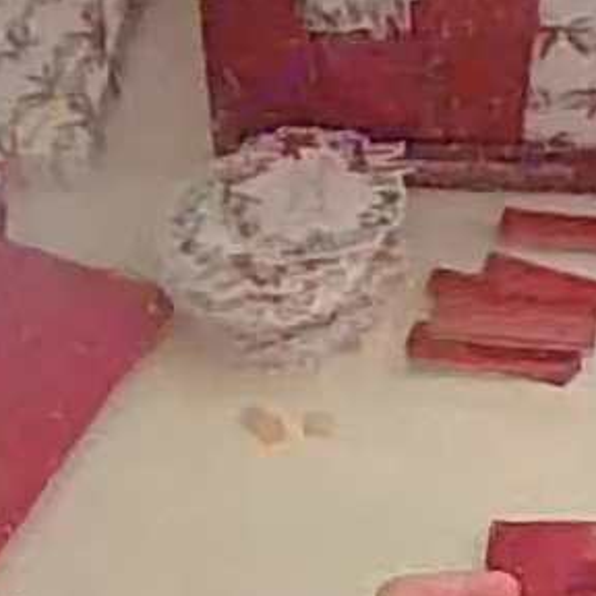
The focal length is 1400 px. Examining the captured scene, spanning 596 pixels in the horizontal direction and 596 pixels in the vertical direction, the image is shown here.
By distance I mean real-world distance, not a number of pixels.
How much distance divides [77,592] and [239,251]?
0.13 metres

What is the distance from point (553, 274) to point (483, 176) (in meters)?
0.05

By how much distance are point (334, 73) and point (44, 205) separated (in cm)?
12.9

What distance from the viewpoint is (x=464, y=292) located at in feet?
1.74

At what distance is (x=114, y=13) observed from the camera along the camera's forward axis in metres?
0.63

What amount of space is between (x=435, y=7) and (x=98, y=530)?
218 millimetres

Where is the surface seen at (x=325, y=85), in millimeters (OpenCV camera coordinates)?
(10, -78, 534)

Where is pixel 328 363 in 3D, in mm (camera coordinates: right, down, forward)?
(11, 24, 509)

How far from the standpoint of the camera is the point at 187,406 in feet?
1.62

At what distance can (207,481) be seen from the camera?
0.48 m

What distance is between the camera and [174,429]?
0.49 m

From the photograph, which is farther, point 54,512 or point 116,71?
point 116,71

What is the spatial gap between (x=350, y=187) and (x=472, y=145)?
0.05 meters

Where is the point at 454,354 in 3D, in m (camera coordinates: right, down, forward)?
(0.057, 0.021, 0.510)

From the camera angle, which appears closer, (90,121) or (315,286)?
(315,286)

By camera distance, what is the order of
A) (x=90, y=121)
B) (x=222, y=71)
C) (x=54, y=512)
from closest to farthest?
(x=54, y=512), (x=222, y=71), (x=90, y=121)

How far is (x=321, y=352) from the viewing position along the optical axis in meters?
0.51

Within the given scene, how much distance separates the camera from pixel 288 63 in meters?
0.53

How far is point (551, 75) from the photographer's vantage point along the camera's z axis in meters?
0.53

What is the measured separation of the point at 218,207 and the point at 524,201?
0.12 metres

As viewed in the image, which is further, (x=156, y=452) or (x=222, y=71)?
(x=222, y=71)

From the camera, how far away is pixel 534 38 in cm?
51.5

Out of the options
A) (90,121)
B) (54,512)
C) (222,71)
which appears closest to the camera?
(54,512)
